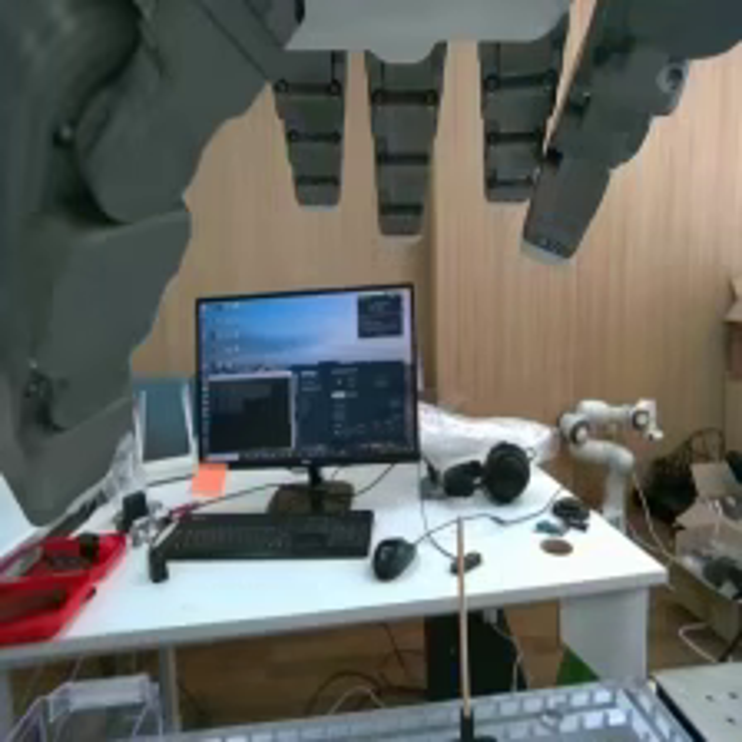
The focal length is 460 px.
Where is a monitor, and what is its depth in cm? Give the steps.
Pixel: (309, 379)
Edges: (197, 375), (415, 375)
Span in the image = 415 - 197 = 218 px
Actual span ~ 54.0 cm
Depth = focal length * actual span / span in the image = 460 * 54.0 / 218 = 113.9 cm
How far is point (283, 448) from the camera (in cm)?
110.3
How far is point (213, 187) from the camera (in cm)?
272.3
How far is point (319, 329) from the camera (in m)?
1.109
